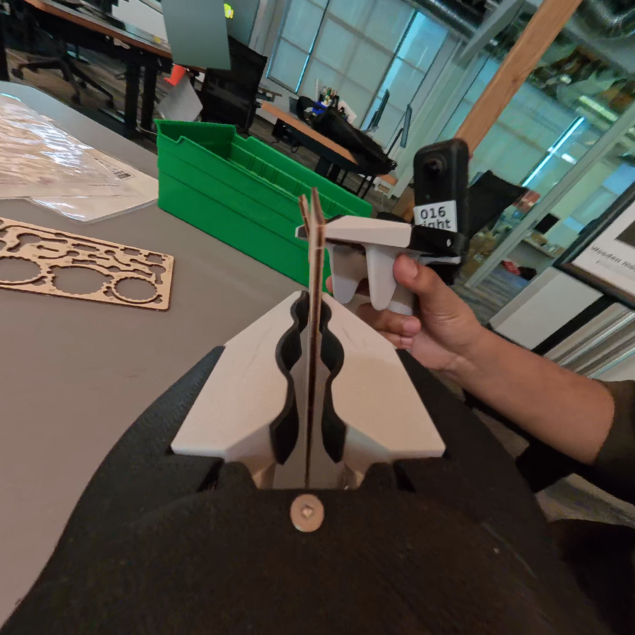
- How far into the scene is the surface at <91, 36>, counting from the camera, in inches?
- 65.2in.
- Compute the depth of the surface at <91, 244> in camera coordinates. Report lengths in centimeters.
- 27.3cm.
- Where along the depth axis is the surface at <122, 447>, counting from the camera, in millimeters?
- 63mm.
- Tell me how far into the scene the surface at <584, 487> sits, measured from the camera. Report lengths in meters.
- 1.584m.
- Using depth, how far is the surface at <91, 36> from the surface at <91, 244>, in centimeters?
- 237.6cm.
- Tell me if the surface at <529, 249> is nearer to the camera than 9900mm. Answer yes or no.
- Yes.
